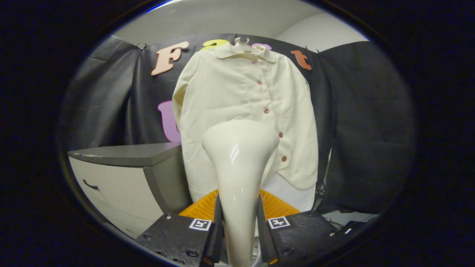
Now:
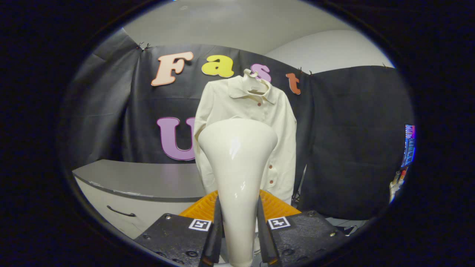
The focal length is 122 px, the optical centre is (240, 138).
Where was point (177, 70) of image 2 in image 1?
[174, 58]
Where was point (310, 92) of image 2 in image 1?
[321, 68]
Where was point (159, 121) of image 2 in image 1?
[159, 106]
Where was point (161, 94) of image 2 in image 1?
[161, 81]
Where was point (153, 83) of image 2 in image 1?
[152, 73]
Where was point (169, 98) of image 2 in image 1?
[169, 82]
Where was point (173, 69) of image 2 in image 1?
[170, 58]
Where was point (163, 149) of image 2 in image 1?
[164, 133]
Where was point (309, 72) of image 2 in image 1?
[316, 51]
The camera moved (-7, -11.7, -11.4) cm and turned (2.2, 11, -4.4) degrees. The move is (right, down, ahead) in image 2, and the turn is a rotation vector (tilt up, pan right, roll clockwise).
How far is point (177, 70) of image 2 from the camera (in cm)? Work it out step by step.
Same point in image 1: (174, 58)
Lens distortion: too large to triangulate
Depth by eye ≈ 57.9 cm
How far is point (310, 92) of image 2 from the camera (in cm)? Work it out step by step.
Same point in image 1: (321, 68)
Lens distortion: too large to triangulate
Depth by eye ≈ 104.6 cm
